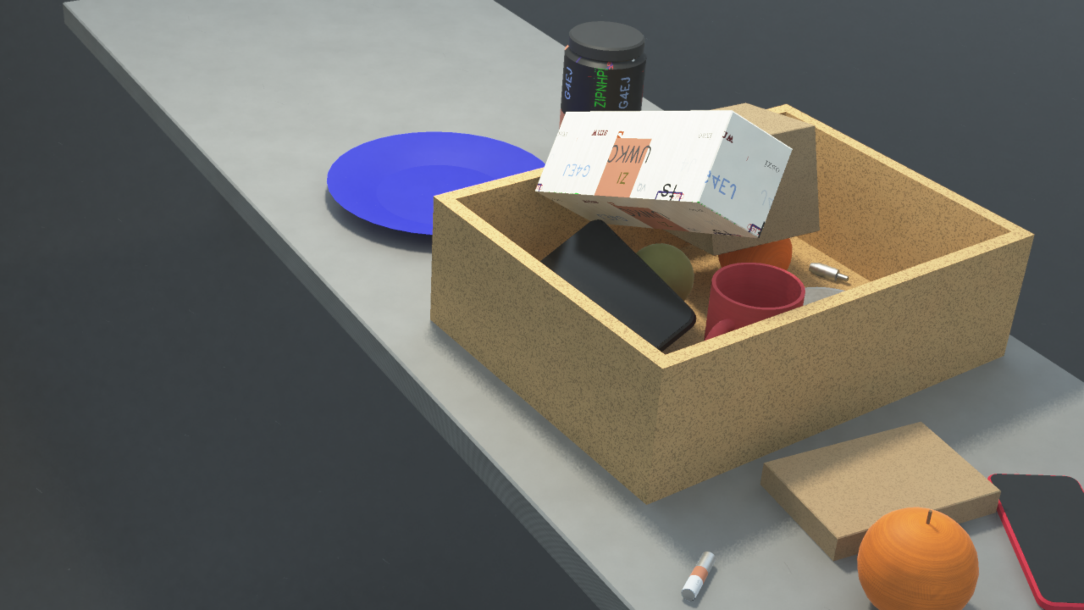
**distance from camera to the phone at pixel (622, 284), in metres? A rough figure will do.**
About 1.3 m

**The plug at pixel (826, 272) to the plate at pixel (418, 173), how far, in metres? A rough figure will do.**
About 0.4 m

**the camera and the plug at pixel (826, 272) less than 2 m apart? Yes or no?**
Yes

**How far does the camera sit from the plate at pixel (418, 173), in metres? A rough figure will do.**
About 1.6 m

